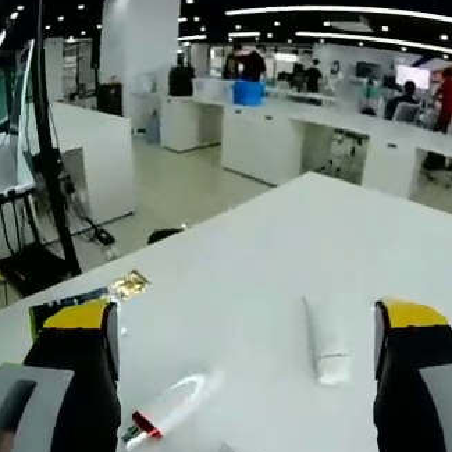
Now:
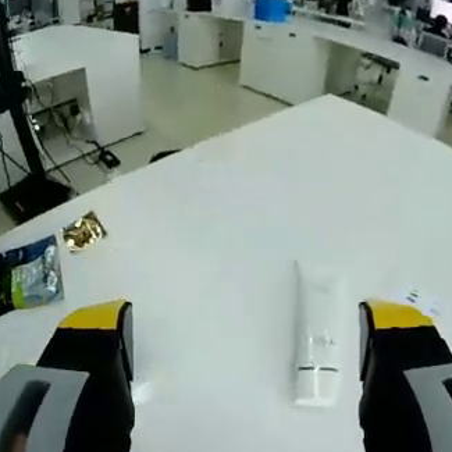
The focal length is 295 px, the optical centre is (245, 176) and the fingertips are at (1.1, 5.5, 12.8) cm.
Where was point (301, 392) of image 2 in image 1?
[324, 375]
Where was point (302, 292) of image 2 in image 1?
[312, 317]
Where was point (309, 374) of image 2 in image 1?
[329, 360]
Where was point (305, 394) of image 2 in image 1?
[327, 375]
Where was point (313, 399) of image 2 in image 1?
[333, 377]
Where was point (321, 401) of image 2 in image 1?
[340, 378]
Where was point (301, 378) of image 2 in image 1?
[322, 364]
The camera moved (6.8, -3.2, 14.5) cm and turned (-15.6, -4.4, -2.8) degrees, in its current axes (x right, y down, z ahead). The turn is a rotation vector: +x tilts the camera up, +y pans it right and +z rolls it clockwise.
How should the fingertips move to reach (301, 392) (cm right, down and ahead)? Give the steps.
Same point in image 1: (324, 375)
Lens distortion: large, but it has little effect on this depth
Corrected for the turn = (324, 375) rotated by (15.6, 4.4, 2.8) degrees = (330, 280)
Parallax in y = 280 − 392 = -112 px
Pixels from centre = 280 − 176 = 104 px
Depth = (focal length × move down − pixels from centre × move ahead) ÷ parallax = (295 × (-3.2) − 104 × 14.5) ÷ (-112) = (-944 − 1508) ÷ (-112) = -2452 ÷ (-112) = 21.9 cm
Right of the camera ≈ 5.2 cm
Down from the camera ≈ 20.5 cm
Offset = (right, down, depth) − fingertips = (5.2, 20.5, 21.9) − (1.1, 5.5, 12.8) = (4.1, 15.0, 9.1) cm
Is that point where the fingertips would close? no
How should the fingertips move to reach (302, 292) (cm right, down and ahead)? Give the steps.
Same point in image 1: (312, 317)
Lens distortion: too large to triangulate
Estimated depth ≈ 33.5 cm
Right of the camera ≈ 6.9 cm
Down from the camera ≈ 14.2 cm
Offset = (right, down, depth) − fingertips = (6.9, 14.2, 33.5) − (1.1, 5.5, 12.8) = (5.8, 8.7, 20.7) cm
Is that point where the fingertips would close? no
